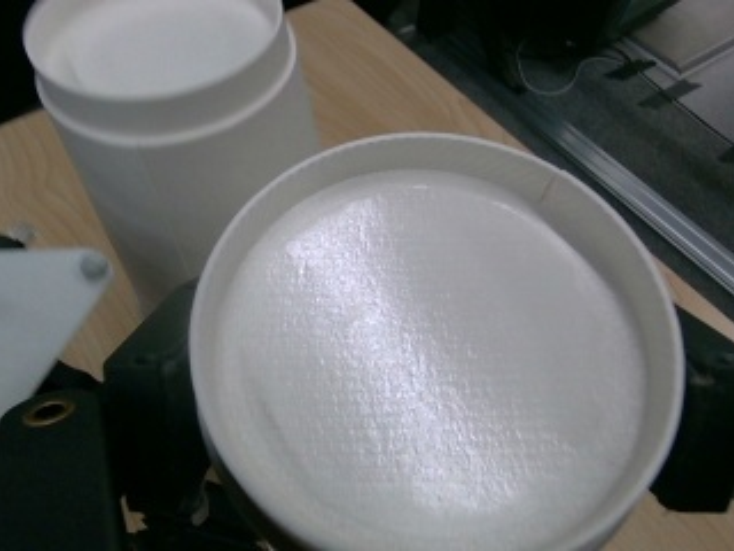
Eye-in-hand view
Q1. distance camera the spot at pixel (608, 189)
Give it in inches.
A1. roughly 49.5 in

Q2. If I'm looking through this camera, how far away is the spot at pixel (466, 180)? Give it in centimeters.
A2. roughly 9.6 cm

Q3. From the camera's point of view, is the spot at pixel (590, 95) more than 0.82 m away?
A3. yes

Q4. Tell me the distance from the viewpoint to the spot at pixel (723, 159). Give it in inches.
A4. roughly 52.3 in

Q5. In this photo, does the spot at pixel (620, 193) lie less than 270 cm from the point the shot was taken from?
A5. yes

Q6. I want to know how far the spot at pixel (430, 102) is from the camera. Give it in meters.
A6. roughly 0.474 m

